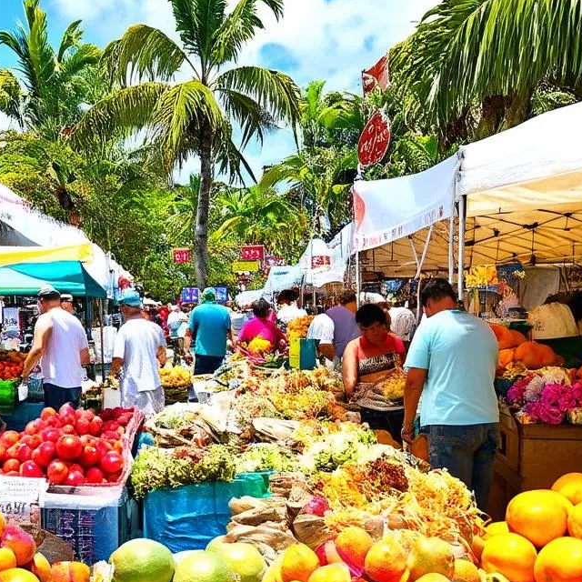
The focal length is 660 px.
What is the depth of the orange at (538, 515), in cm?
259.8
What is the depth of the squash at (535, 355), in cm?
610.9
